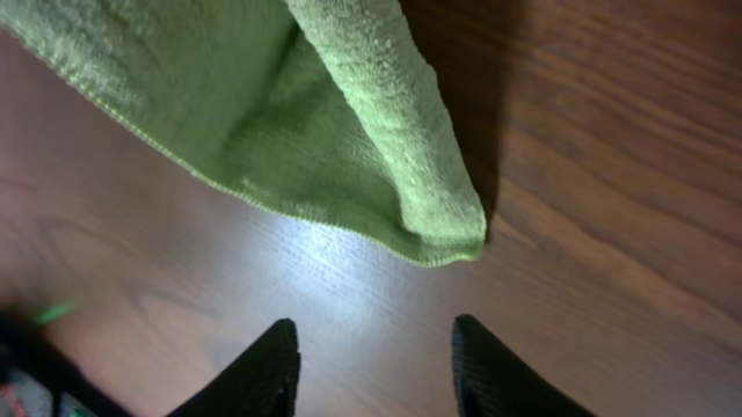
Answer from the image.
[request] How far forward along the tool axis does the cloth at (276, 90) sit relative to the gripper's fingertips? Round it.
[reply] 14 cm along the approach axis.
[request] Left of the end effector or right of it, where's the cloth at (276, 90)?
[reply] Should be left.
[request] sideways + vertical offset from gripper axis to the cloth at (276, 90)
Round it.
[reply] You'd move 5 cm left and 4 cm up.
